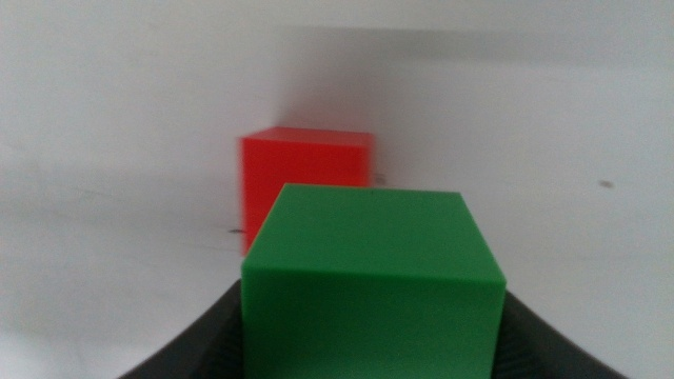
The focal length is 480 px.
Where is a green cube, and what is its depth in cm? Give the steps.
Location: (373, 280)
Endpoints: (242, 281), (504, 281)
Apparent size = 504 - 242 = 262 px
Real size: about 5.4 cm
Depth = focal length * real size / apparent size = 480 * 5.4 / 262 = 9.9 cm
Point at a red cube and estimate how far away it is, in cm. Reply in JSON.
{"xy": [289, 154], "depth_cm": 17.9}
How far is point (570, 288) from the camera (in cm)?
23.4
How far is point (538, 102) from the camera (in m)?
0.217
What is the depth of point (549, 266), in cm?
23.4
